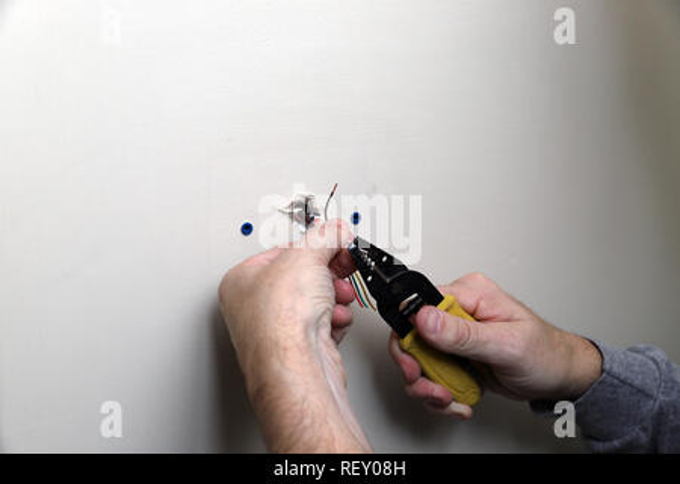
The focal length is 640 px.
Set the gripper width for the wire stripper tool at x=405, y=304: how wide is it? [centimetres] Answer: 5.3 centimetres or so.
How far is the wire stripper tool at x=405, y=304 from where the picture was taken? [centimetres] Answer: Roughly 50.1 centimetres from the viewpoint.
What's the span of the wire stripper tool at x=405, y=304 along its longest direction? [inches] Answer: About 6.3 inches, I think.
